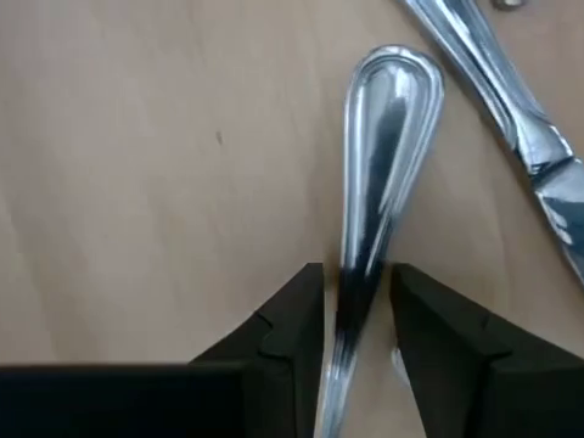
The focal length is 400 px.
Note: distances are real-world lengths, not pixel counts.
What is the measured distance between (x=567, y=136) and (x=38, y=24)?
147 mm

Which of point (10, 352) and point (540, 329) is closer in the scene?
point (540, 329)

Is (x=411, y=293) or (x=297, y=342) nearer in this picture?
(x=297, y=342)

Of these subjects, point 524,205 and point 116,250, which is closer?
point 524,205

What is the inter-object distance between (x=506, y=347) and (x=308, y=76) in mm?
79

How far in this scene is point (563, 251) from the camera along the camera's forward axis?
9.9 centimetres

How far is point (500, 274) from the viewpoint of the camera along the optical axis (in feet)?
0.342

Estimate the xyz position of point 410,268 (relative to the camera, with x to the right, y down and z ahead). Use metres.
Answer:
(0.031, 0.013, 0.101)

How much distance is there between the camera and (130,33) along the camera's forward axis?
113 mm

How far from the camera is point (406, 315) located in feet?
0.301

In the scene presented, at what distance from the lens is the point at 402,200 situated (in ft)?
0.339

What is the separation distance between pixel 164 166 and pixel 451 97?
81 millimetres

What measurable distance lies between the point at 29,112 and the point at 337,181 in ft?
0.304

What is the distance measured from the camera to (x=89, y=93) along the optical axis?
0.385 feet

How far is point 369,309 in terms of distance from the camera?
11.1 cm

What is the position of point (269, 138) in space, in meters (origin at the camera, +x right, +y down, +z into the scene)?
(-0.006, -0.022, 0.110)

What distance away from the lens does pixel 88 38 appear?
115 millimetres

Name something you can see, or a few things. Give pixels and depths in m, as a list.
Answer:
- table (117,146): 0.118 m
- knife (566,219): 0.095 m
